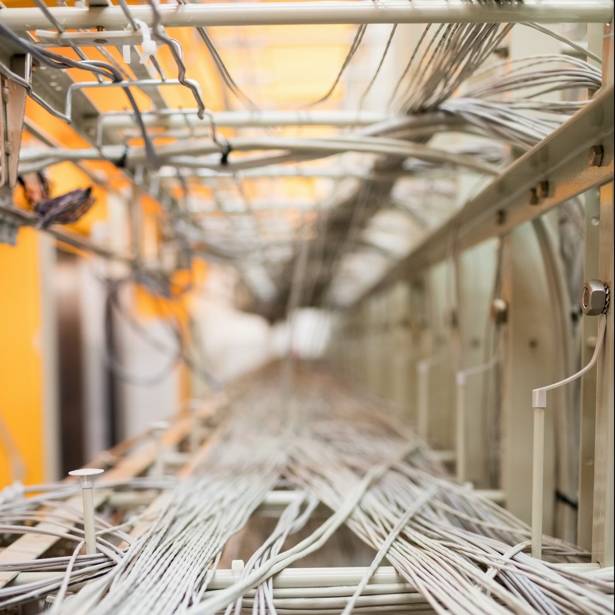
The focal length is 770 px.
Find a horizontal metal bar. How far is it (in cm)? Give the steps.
Pixel: (246, 119)
Edges: (98, 119), (440, 119)
Apparent size = 440 - 98 = 342 px
Physical size ≈ 27.4 cm
Depth = focal length × physical size / apparent size = 770 × 27.4 / 342 = 61.7 cm
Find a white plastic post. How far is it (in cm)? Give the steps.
Pixel: (539, 442)
Edges: (532, 556), (602, 314)
Apparent size = √((602 - 532)² + (556 - 314)²) = 252 px
Physical size ≈ 15.5 cm
Depth = focal length × physical size / apparent size = 770 × 15.5 / 252 = 47.4 cm
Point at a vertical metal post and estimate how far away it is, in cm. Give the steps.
Pixel: (588, 380)
Edges: (583, 547), (593, 190)
Apparent size = √((593 - 583)² + (547 - 190)²) = 357 px
Physical size ≈ 23.3 cm
Depth = focal length × physical size / apparent size = 770 × 23.3 / 357 = 50.3 cm
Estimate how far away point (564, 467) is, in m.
0.571
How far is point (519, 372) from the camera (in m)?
0.605
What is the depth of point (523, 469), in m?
0.594
